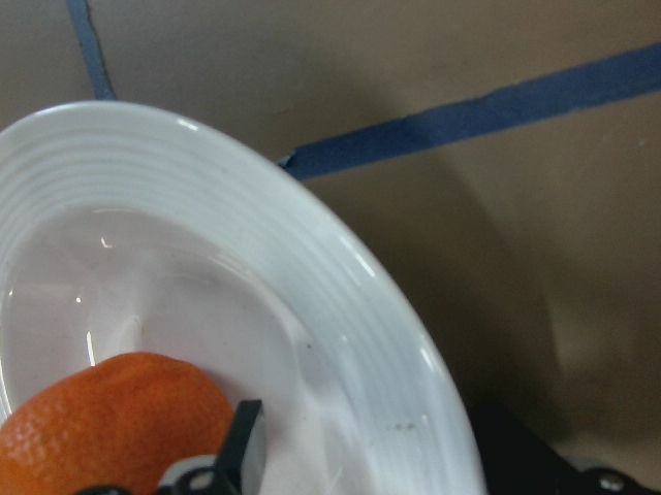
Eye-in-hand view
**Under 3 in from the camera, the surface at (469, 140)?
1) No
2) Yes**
1) No

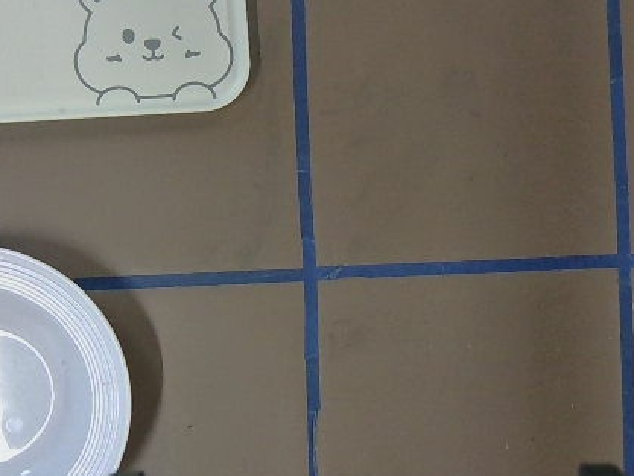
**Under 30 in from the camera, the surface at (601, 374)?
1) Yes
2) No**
1) Yes

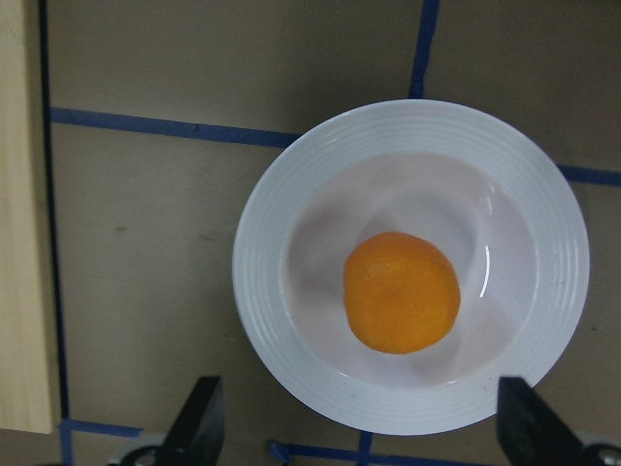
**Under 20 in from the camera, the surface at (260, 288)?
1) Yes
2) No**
1) Yes

